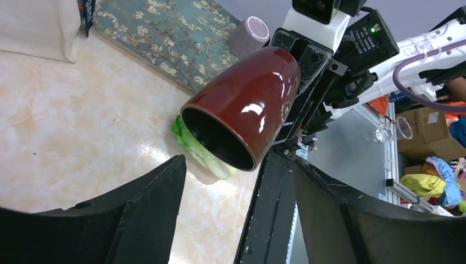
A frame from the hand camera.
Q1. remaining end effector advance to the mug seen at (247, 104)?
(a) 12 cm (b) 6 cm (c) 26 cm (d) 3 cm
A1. (d)

